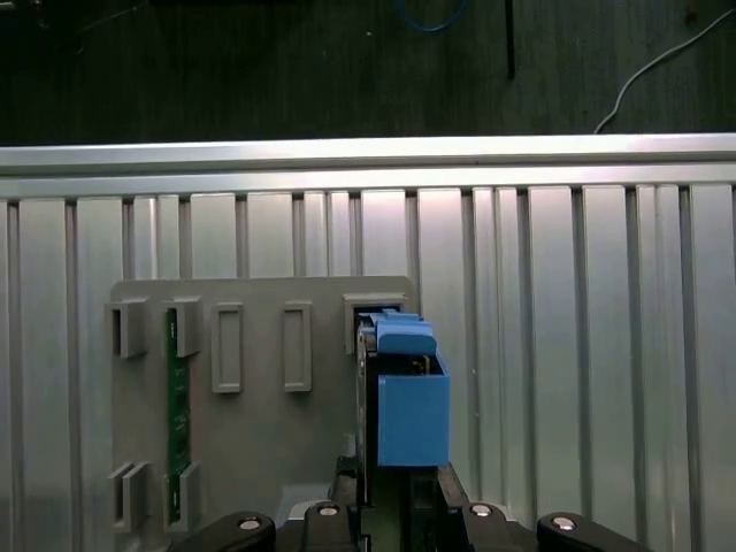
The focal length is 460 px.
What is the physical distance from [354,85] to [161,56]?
48.3 centimetres

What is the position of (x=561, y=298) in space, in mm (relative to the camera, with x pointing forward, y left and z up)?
(322, -137, -12)

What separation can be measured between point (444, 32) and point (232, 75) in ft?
1.773

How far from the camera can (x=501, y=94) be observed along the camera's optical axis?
1145 millimetres

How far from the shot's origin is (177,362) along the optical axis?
0.289 meters

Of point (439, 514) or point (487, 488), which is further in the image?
point (487, 488)

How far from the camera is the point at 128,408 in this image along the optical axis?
11.94 inches

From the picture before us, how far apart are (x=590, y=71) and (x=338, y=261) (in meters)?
1.156

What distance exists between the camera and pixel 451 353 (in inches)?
12.51

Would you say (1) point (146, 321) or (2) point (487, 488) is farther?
(2) point (487, 488)

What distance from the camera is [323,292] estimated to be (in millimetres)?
306

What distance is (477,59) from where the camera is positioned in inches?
44.96

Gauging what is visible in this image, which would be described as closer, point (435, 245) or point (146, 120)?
point (435, 245)

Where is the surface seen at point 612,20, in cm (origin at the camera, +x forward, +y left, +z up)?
(116.2, -63.0, 67.6)

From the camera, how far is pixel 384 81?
1131mm

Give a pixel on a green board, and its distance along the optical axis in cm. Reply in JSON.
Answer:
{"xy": [178, 427], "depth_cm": 29.0}

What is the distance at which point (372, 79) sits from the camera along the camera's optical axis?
1.130 m

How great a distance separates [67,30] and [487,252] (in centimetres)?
128.7
